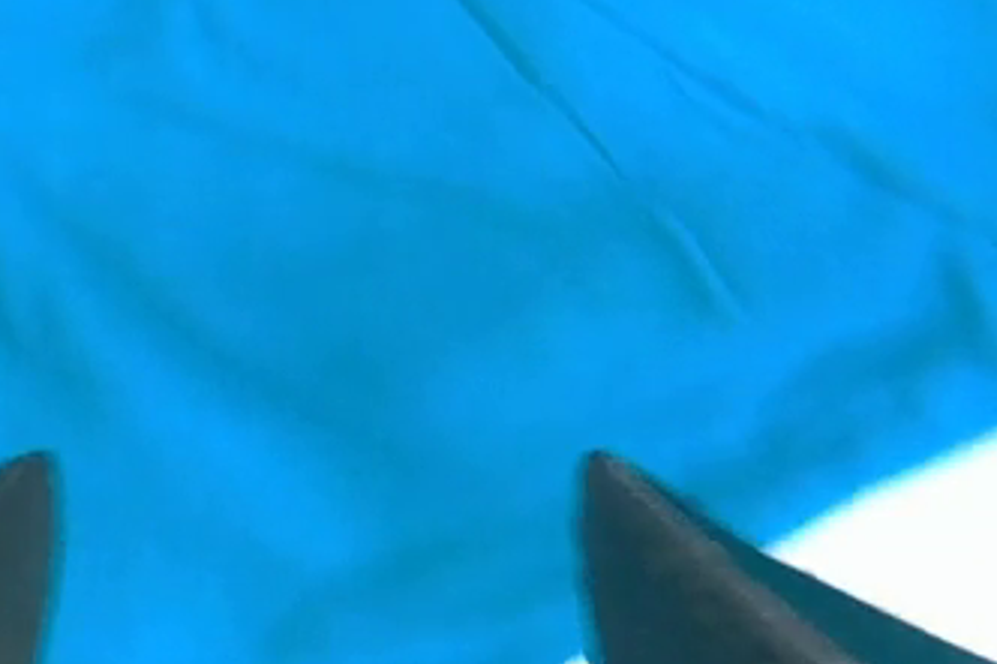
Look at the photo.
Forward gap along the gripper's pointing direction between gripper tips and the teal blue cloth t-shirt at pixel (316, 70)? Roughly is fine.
Around 9cm forward.

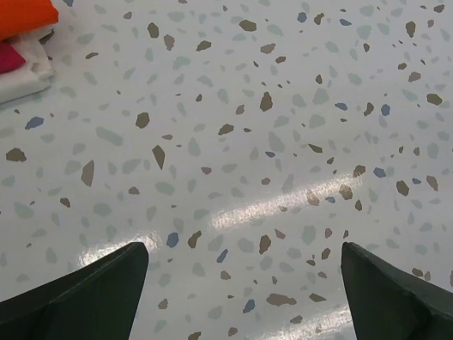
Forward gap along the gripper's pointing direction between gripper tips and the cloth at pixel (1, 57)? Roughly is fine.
Around 23cm forward.

